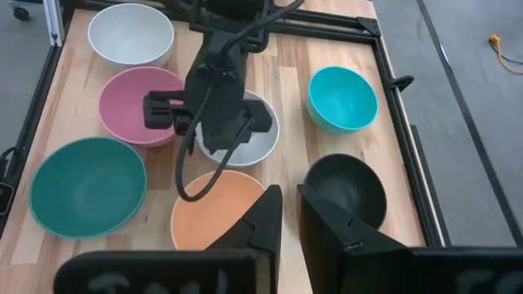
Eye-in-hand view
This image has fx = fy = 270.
Query: For the hand to aim right at the orange bowl at (x=204, y=219), up or down according to its camera?
(1) down (2) up
Result: (1) down
Query: What lateral correction lines the TCP up with the orange bowl at (x=204, y=219)?
(1) right 4.2 inches (2) left 4.2 inches
Result: (2) left 4.2 inches
Query: Where's the black bowl at (x=344, y=180) relative to the claw, left or right?
(1) left (2) right
Result: (2) right
Query: Compute the distance along the gripper's forward axis from the finger tips to the pink bowl at (x=120, y=105).
(1) 14.3 inches (2) 6.5 inches (3) 68.2 inches (4) 31.2 inches
Result: (1) 14.3 inches
